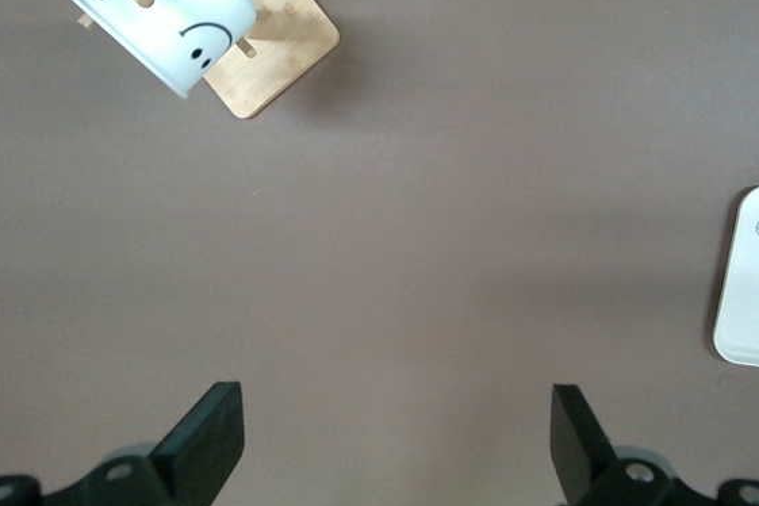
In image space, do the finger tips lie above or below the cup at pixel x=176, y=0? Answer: Below.
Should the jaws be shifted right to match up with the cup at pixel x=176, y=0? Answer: No.
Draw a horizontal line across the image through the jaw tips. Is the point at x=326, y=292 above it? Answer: Yes.
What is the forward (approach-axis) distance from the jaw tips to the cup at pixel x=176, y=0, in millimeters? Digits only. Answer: 191
